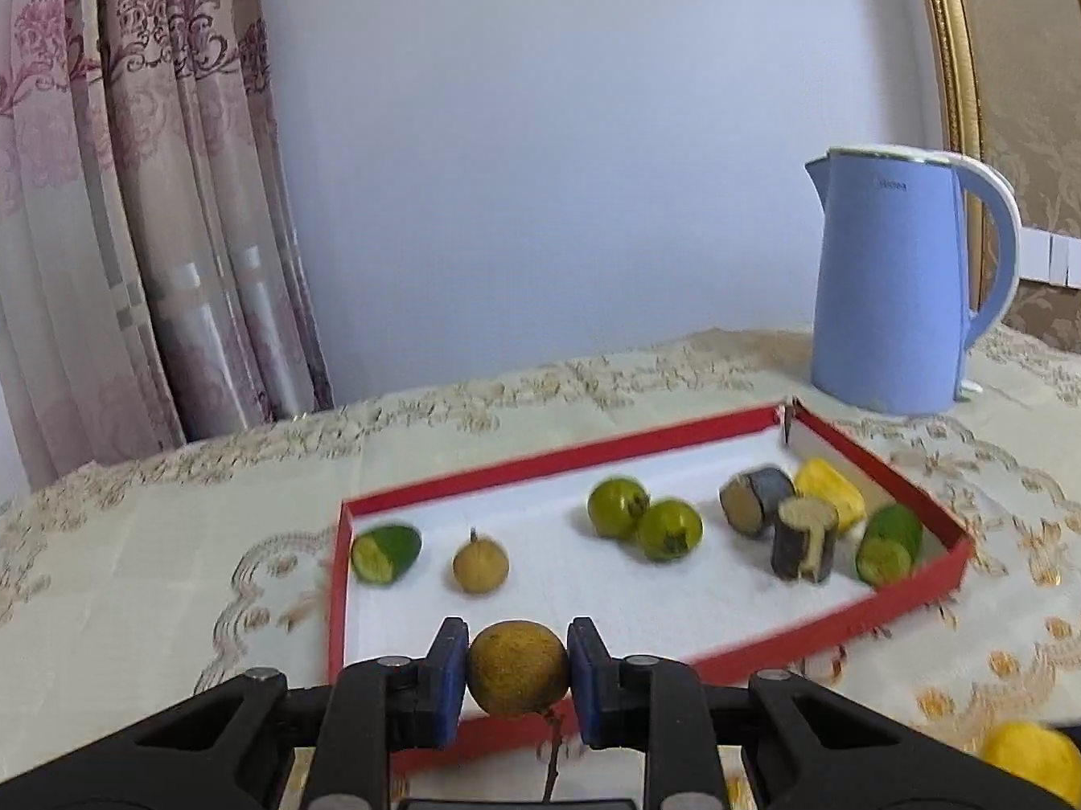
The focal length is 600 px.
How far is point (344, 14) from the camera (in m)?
0.905
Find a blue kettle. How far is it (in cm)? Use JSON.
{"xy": [894, 325], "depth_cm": 42.4}
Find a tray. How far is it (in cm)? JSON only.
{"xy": [712, 608], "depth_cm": 28.7}
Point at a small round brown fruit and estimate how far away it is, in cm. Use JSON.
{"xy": [519, 670], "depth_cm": 13.2}
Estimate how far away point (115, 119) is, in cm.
60.7
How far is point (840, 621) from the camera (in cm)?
23.3
